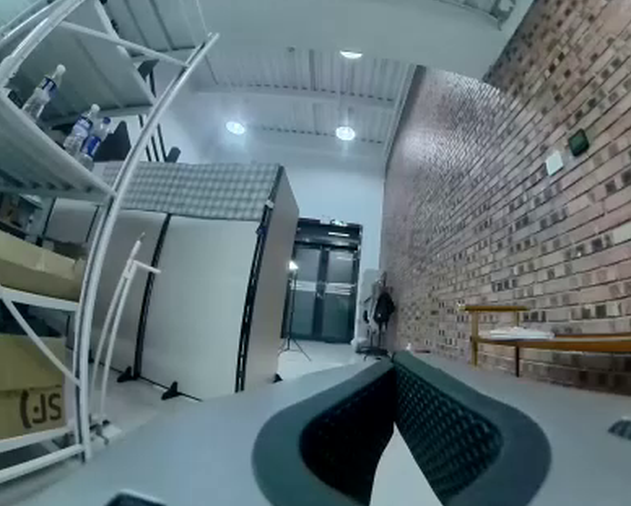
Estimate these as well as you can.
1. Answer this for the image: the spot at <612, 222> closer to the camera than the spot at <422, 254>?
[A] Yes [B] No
[A] Yes
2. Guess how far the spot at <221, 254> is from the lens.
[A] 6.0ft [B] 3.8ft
[A] 6.0ft
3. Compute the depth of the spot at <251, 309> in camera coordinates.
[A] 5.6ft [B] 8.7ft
[A] 5.6ft
